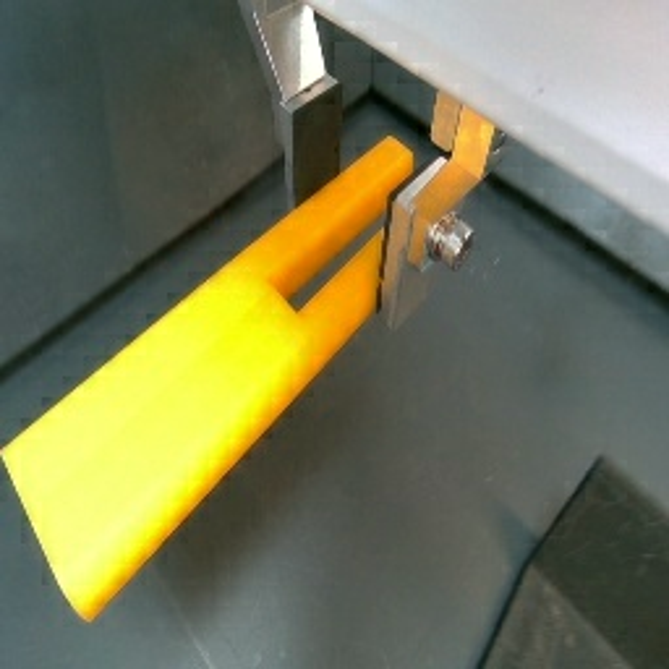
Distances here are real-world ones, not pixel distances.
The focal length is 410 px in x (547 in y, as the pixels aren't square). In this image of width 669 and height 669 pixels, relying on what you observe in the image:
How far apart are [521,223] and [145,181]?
0.22 metres

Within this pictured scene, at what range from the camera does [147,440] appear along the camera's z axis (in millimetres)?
98

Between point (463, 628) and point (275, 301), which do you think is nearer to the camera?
point (275, 301)

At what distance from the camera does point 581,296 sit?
229 millimetres

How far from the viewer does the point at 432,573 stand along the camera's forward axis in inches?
6.32

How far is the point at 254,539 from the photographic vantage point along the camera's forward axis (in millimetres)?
164

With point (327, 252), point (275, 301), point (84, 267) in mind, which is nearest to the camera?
point (275, 301)

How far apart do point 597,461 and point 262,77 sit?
22.9cm

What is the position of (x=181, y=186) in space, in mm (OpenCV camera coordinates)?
(-80, -62, 226)

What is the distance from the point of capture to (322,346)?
5.12 inches

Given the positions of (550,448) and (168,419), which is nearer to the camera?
(168,419)

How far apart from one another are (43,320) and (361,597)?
0.568ft

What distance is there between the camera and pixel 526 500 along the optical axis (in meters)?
0.17

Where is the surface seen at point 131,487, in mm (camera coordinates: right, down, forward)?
(-44, 26, 93)

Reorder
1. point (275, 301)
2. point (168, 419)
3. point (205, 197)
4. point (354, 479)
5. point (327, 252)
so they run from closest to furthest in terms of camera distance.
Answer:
point (168, 419), point (275, 301), point (327, 252), point (354, 479), point (205, 197)

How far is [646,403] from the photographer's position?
0.653ft

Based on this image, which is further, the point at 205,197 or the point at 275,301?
the point at 205,197

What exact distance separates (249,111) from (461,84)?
0.653 feet

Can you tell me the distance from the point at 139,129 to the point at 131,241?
4.4 centimetres

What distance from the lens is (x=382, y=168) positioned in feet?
0.54

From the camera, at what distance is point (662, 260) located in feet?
0.72

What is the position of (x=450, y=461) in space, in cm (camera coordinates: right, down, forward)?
(5.5, 4.2, 18.2)

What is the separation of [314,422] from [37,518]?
115mm
